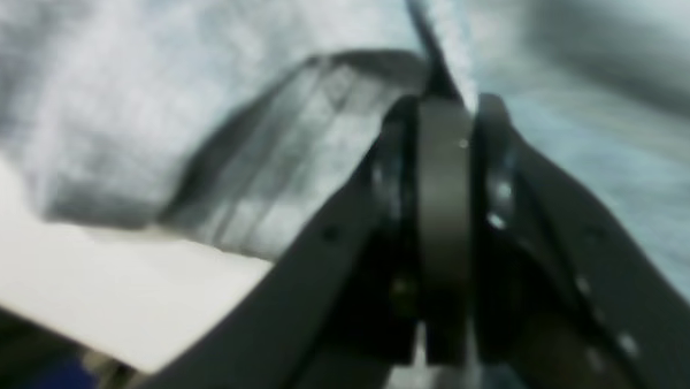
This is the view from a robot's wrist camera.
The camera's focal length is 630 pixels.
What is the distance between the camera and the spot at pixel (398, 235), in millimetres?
95 millimetres
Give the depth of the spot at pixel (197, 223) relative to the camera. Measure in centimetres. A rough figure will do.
16 centimetres
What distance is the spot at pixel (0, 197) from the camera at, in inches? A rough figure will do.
7 inches
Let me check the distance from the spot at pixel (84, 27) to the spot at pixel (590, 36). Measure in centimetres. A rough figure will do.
11 centimetres
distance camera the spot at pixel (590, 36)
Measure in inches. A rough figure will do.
5 inches
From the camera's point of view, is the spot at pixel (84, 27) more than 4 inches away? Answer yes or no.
Yes
